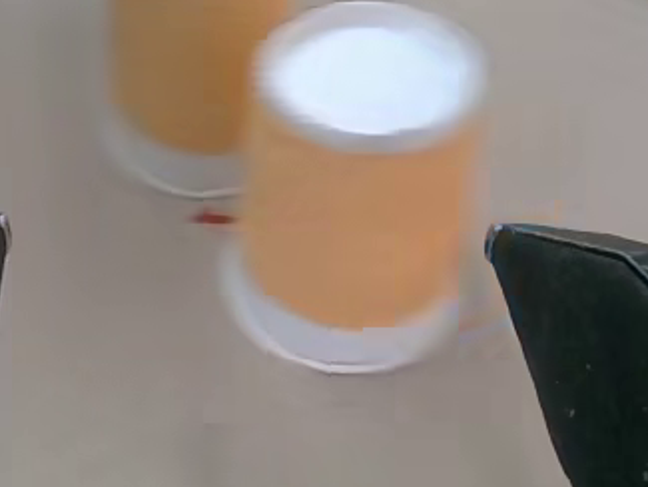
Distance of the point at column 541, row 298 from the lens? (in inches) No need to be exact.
approximately 4 inches

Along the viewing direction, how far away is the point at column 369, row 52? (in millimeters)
approximately 197 millimeters

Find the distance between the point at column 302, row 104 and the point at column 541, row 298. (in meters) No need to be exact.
approximately 0.10 meters

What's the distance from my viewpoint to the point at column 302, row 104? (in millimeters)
approximately 185 millimeters

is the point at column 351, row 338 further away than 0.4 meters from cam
no

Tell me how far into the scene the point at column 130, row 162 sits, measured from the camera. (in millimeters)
approximately 286 millimeters

